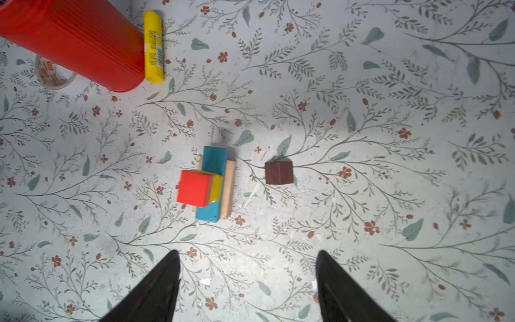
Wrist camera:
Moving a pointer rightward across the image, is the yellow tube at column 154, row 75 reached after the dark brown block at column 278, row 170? no
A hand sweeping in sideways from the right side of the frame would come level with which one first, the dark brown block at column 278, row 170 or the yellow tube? the dark brown block
